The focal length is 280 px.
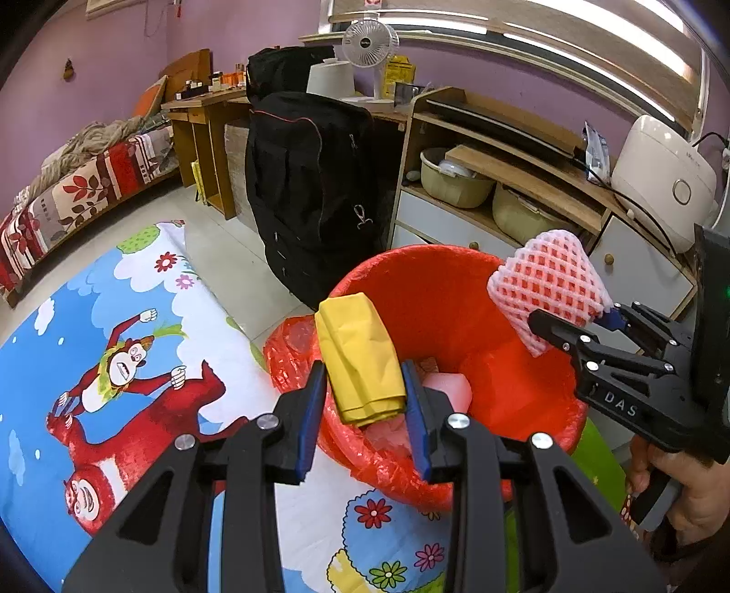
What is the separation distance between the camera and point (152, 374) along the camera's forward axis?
0.686 feet

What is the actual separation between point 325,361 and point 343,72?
911 millimetres

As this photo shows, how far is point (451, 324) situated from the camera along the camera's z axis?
1.225ft

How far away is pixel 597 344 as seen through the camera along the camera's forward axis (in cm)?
11.8

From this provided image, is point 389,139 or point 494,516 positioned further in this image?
point 389,139

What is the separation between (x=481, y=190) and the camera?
60.4cm

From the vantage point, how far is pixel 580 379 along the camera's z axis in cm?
10.9

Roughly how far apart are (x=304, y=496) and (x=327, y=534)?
0.033 metres

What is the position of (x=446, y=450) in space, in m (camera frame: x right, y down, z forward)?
(0.023, 0.042, 0.067)

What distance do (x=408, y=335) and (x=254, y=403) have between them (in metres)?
0.225

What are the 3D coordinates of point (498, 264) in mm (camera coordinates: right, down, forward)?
(154, -41, 293)

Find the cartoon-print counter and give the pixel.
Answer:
[114, 319]

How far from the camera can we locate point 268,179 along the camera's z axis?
2.501 ft

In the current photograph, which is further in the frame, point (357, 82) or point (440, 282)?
point (357, 82)

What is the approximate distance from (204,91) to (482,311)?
1.874 meters

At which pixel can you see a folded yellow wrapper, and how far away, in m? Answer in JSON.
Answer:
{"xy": [361, 356], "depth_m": 0.110}

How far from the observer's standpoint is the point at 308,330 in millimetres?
239

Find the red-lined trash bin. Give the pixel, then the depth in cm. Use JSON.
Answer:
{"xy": [456, 292], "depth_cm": 33.5}

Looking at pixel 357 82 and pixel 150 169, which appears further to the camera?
pixel 150 169

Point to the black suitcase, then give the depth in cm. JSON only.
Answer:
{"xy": [310, 183], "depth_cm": 66.9}

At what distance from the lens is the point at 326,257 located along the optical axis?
82.9 centimetres
